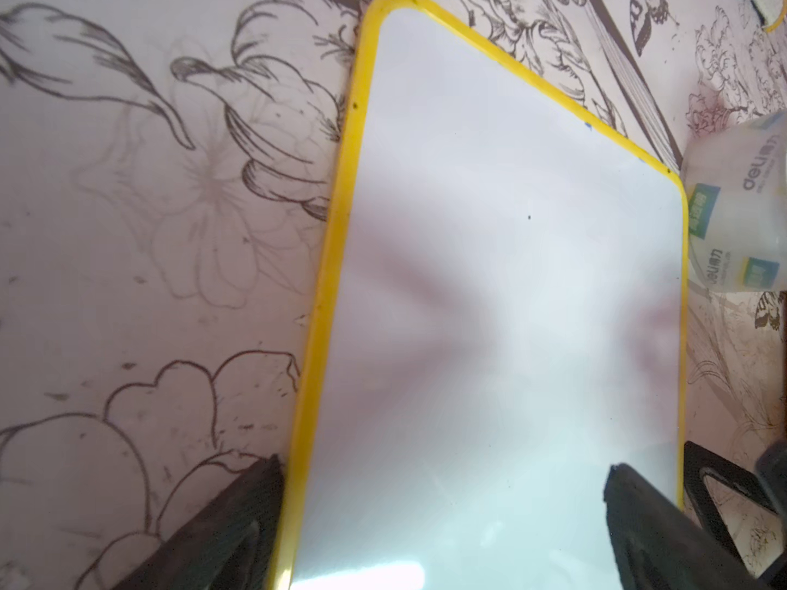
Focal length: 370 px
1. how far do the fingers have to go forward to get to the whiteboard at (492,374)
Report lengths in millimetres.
approximately 40 millimetres
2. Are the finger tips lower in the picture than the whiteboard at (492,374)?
yes
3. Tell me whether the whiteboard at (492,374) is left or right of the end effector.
right
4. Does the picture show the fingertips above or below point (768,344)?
below
